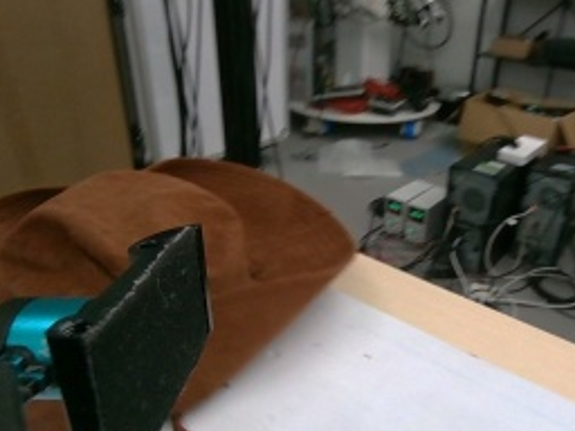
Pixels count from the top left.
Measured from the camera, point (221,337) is 32 cm away.
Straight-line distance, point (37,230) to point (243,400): 18 cm.
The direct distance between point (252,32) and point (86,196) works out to 111 cm.
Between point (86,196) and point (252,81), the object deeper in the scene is point (252,81).
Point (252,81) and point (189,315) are 139 cm apart.
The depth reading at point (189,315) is 9 cm.
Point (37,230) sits 35 cm from the camera.
